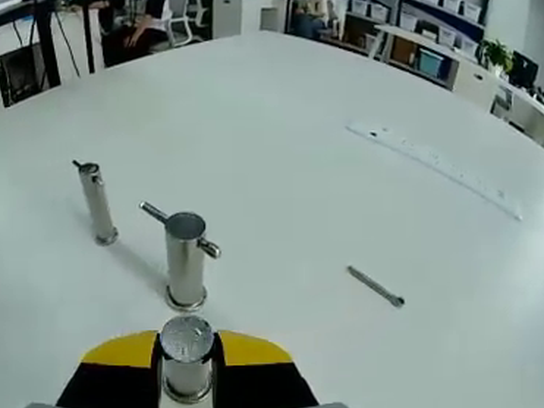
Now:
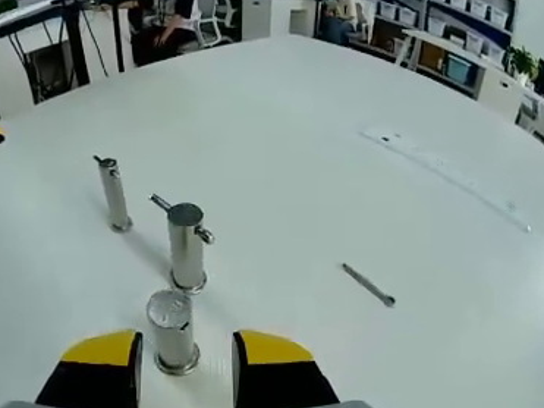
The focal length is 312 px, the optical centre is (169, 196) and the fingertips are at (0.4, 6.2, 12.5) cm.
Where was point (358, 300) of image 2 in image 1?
[367, 303]
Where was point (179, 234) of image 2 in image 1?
[179, 247]
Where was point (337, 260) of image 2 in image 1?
[341, 263]
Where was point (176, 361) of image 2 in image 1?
[189, 390]
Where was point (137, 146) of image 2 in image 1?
[115, 150]
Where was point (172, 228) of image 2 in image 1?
[170, 240]
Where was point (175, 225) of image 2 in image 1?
[174, 237]
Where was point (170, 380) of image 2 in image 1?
[181, 407]
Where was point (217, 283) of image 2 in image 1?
[218, 297]
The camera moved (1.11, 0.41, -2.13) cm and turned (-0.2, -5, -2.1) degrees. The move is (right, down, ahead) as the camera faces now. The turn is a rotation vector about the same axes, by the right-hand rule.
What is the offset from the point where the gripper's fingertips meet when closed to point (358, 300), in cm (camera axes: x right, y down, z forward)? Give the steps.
Same point in image 1: (367, 303)
Lens distortion: too large to triangulate
Depth ≈ 17.8 cm
Right of the camera ≈ 13.1 cm
Down from the camera ≈ 7.2 cm
Offset = (right, down, depth) − fingertips = (13.1, 7.2, 17.8) − (0.4, 6.2, 12.5) = (12.7, 1.0, 5.3) cm
If I closed now, would that point be between the fingertips? no
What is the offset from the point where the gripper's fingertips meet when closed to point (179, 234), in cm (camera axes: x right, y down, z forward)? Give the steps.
Same point in image 1: (179, 247)
Lens distortion: small
With the camera's turn undone = (179, 247) rotated by (0.2, 5, 2.1) degrees = (205, 247)
Disparity in x = 205 − 179 = 26 px
Pixels from centre = 205 − 169 = 36 px
Depth = (focal length × move right − pixels from centre × move ahead) / disparity = (312 × 1.11 − 36 × (-2.13)) / 26 = (346.32 − (-76.68)) / 26 = 423 / 26 = 16.3 cm
Right of the camera = (x − centre x) × depth / focal length = (179 − 169) × 16.3 / 312 = 0.5 cm
Down from the camera = (y − centre y) × depth / focal length = (234 − 196) × 16.3 / 312 = 2.0 cm
Offset = (right, down, depth) − fingertips = (0.5, 2.0, 16.3) − (0.4, 6.2, 12.5) = (0.1, -4.2, 3.8) cm
If I closed now, would that point be between the fingertips? no
